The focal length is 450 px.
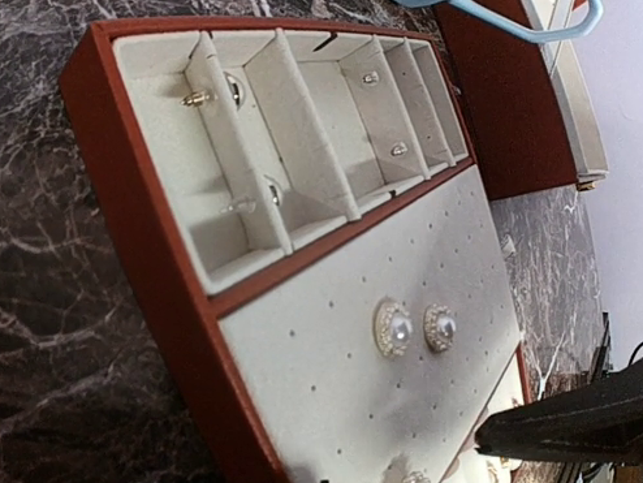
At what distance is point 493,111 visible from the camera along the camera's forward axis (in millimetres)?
248

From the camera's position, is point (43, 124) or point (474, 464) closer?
point (43, 124)

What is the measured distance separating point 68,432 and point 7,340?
0.074 feet

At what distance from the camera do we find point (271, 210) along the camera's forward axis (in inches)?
3.81

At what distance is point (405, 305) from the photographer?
0.128 m

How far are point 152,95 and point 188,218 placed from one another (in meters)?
0.031

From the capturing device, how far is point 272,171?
123 millimetres

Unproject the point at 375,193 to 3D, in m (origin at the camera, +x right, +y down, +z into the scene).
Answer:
(0.016, -0.015, 0.135)

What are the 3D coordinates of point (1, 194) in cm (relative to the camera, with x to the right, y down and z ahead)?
(-6.3, -1.0, 7.3)

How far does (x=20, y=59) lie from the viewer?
7.8 centimetres

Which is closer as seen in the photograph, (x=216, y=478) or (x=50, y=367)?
(x=50, y=367)

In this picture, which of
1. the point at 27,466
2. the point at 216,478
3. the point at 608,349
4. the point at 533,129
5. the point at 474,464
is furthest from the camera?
the point at 608,349

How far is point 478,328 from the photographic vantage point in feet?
0.538

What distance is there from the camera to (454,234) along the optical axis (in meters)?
0.160

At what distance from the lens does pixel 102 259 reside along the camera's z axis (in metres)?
0.087

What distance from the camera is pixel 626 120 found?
1.982ft

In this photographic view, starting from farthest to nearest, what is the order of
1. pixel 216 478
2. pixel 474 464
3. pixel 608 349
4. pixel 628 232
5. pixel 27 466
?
pixel 628 232 → pixel 608 349 → pixel 474 464 → pixel 216 478 → pixel 27 466

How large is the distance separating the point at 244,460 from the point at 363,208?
71 millimetres

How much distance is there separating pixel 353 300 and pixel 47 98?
3.43 inches

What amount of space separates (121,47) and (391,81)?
3.85 inches

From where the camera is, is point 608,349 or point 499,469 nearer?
point 499,469

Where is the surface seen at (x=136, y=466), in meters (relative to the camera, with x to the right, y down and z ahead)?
(-0.040, 0.049, 0.083)

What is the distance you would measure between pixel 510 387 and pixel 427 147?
0.372 ft
